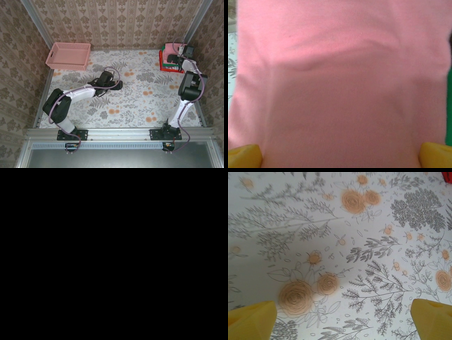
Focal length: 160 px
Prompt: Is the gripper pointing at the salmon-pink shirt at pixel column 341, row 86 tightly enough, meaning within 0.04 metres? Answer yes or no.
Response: Yes.

